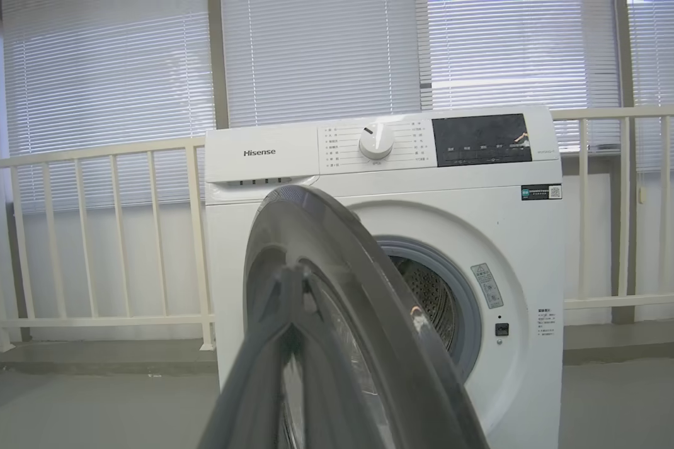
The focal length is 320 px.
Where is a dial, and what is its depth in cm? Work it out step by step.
Position in the image: (375, 141)
Endpoints: (359, 142), (393, 142)
Size in the image = 393 − 359 = 34 px
True size ≈ 5.3 cm
Distance from the camera = focal length × true size ÷ size in the image = 320 × 5.3 ÷ 34 = 49.9 cm
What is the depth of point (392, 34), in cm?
124.1
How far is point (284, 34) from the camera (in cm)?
128.2
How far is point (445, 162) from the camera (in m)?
0.488
